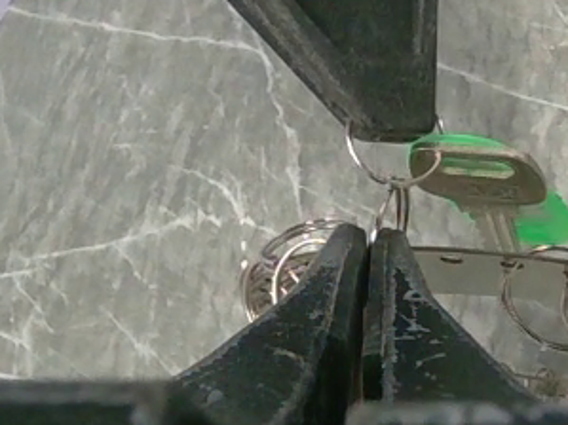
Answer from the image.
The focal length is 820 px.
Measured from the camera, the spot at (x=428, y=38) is 139 millimeters away.
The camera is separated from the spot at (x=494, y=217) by 159 millimeters.
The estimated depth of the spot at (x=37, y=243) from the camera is 512 millimeters.
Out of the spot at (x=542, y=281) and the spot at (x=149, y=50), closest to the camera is the spot at (x=542, y=281).
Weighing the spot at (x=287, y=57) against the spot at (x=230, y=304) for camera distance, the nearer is the spot at (x=287, y=57).
